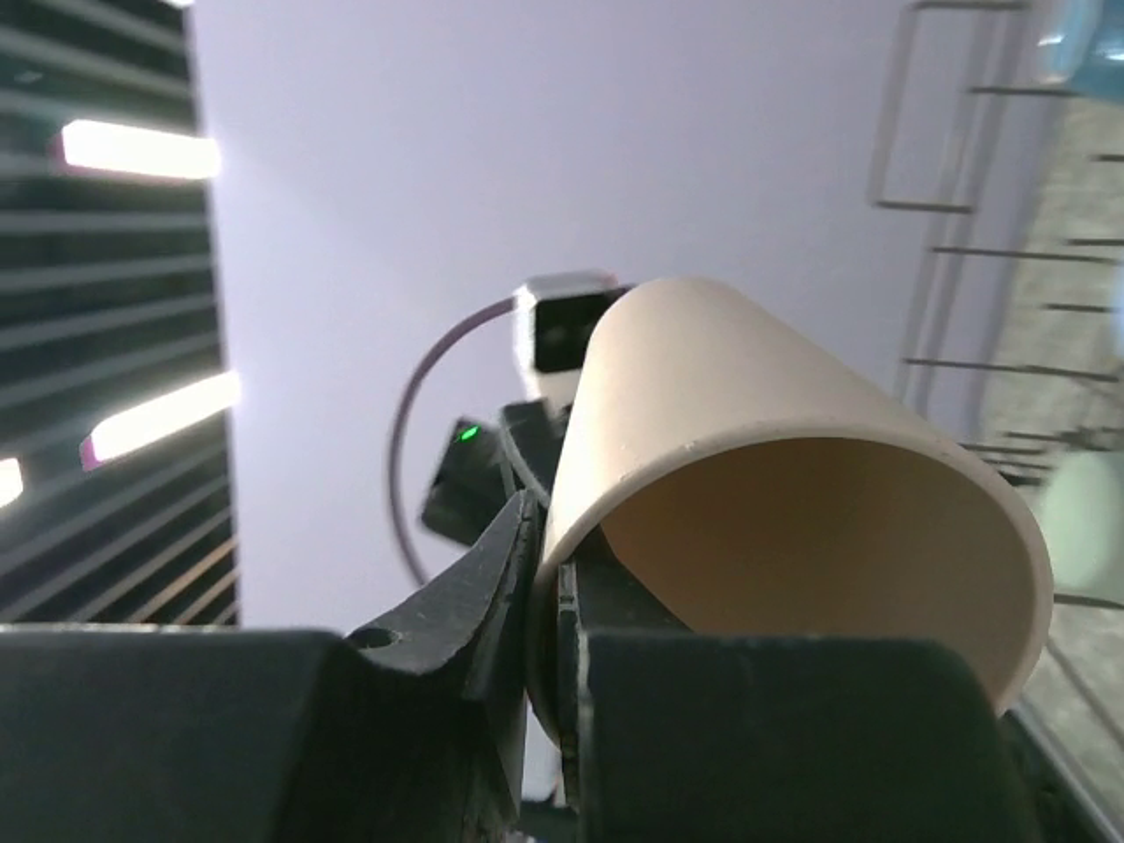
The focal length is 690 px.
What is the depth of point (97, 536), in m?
2.295
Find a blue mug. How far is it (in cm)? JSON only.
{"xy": [1082, 39], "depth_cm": 37.4}
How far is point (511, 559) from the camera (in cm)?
10.2
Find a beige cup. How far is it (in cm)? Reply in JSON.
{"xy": [759, 483], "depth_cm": 18.8}
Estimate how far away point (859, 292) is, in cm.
72.2
